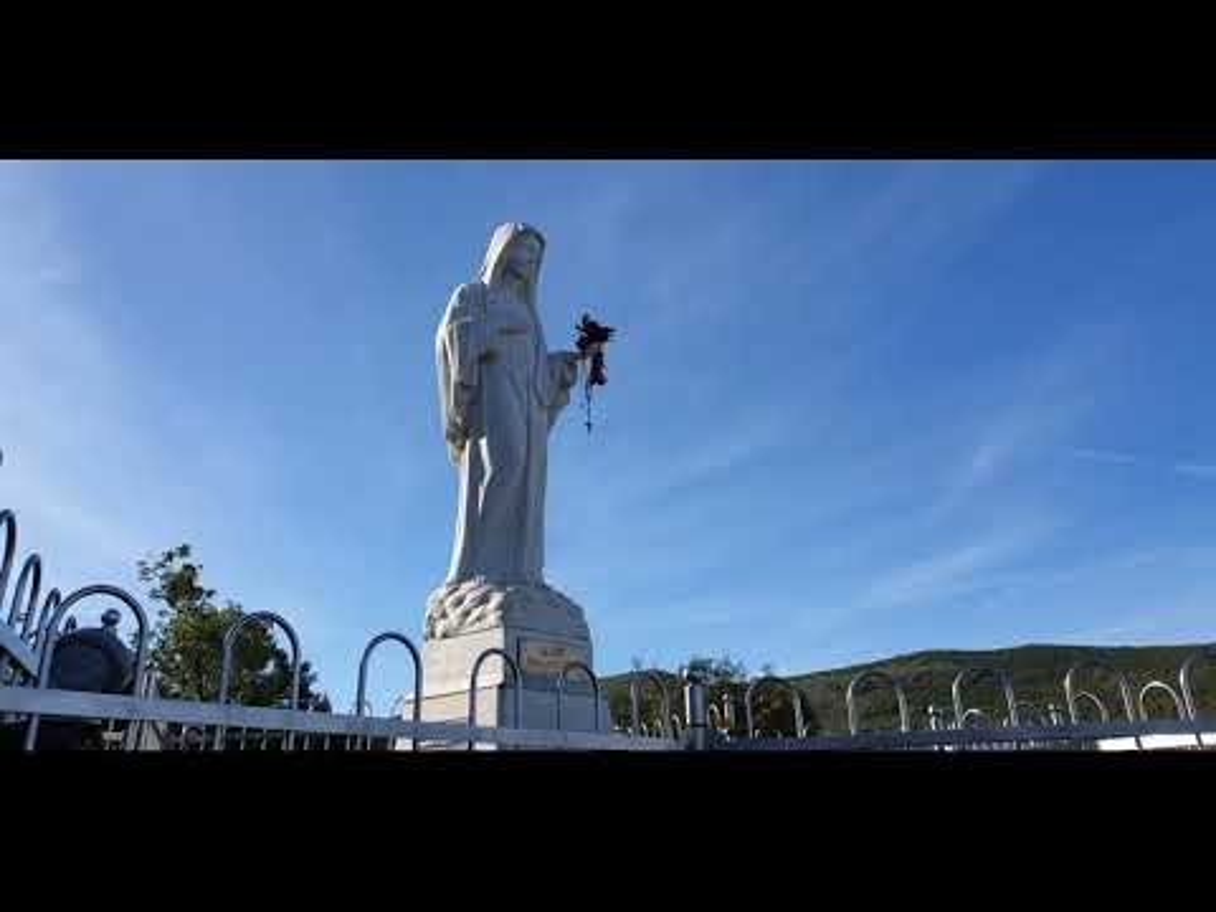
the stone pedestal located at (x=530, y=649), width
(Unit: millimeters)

Something like 782 millimeters.

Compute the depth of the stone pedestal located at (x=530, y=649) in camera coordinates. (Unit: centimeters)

Roughly 461.5 centimeters.

